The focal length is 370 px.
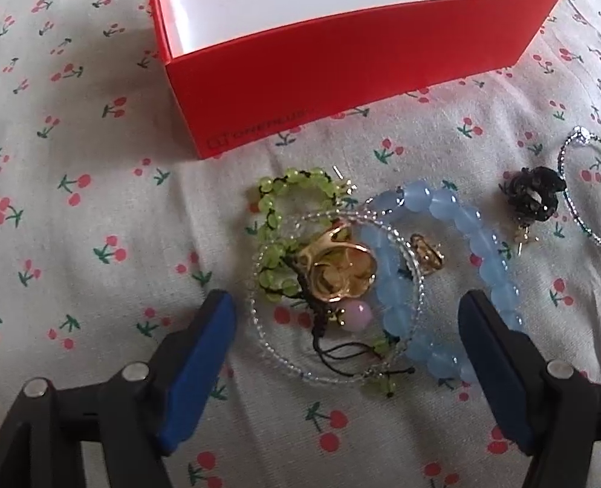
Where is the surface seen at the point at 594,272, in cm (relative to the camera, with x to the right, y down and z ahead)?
(13.0, 1.7, 12.8)

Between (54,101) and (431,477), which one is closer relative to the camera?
(431,477)

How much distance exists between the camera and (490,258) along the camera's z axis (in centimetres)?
12.9

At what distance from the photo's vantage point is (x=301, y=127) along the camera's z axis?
15.1 cm

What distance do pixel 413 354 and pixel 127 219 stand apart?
11.3cm

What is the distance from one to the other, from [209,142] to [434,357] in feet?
0.375

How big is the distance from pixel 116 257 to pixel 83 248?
1.5 centimetres

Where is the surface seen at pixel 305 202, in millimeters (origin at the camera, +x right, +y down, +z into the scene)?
(2, -16, 138)

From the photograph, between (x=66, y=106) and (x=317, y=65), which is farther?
(x=66, y=106)

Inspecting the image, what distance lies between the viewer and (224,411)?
0.113 meters

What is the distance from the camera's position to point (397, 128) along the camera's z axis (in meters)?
0.148

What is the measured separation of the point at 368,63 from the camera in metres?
0.126

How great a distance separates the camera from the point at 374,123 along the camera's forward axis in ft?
0.487

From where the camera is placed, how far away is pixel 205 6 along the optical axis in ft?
0.413

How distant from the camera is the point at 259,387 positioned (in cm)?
11.6

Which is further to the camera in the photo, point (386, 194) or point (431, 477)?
point (386, 194)

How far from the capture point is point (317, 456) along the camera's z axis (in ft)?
0.353

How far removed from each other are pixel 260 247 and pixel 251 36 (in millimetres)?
70

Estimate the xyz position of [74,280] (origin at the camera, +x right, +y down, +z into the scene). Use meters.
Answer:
(-0.084, 0.016, 0.119)

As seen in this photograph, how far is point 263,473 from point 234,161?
0.376ft

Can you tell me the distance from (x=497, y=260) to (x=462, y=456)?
0.247ft
